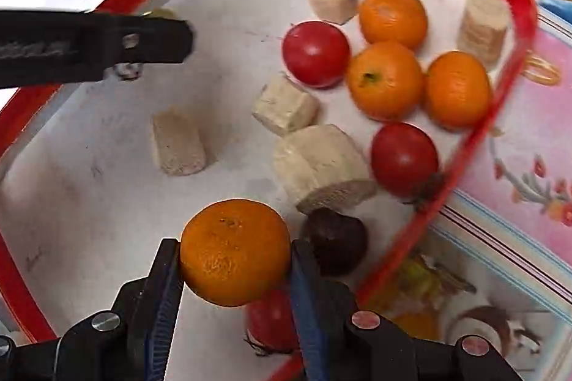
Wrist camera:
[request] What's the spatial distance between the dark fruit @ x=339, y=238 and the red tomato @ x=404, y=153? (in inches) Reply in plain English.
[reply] Approximately 1.7 inches.
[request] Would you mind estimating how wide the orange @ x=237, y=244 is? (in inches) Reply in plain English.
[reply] Around 1.3 inches across.
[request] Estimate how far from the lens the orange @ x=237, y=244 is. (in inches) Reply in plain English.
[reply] Close to 4.1 inches.
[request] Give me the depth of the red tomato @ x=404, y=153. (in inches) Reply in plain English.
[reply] It's roughly 5.5 inches from the lens.
